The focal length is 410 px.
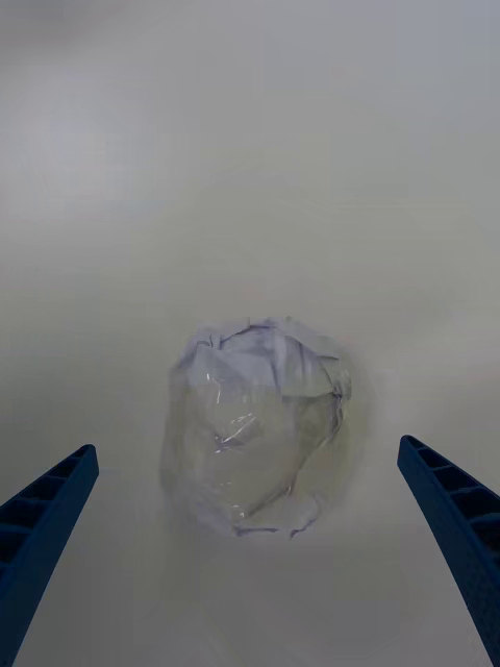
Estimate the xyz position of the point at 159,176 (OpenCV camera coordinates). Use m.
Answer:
(-0.049, -0.091, 0.232)

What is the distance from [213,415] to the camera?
0.411 feet

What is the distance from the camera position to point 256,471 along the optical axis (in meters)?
0.125

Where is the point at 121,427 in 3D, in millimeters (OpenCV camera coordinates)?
(-60, 44, 199)

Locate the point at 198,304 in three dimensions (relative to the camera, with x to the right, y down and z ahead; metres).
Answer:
(-0.024, -0.016, 0.209)

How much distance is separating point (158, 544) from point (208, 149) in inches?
8.14

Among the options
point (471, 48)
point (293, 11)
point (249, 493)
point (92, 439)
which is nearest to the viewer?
point (249, 493)

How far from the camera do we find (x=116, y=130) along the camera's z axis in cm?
24.5

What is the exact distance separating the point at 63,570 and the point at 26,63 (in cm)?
30.8

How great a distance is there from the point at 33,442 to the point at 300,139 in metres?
0.213

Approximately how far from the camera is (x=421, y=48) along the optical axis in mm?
229

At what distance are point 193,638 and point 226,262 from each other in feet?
0.565

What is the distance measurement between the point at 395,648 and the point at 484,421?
9.9 cm

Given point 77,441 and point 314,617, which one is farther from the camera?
point 77,441

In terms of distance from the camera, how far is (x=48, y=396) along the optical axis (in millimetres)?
208

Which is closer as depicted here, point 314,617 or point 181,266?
point 314,617

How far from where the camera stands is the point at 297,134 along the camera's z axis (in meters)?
0.226

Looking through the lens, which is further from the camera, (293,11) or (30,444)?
(293,11)

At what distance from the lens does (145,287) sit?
216mm

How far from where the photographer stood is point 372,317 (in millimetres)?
195

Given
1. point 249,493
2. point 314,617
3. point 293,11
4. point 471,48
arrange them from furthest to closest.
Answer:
point 293,11
point 471,48
point 314,617
point 249,493

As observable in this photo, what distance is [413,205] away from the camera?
206 mm

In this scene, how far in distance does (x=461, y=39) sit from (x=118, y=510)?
30.9 cm
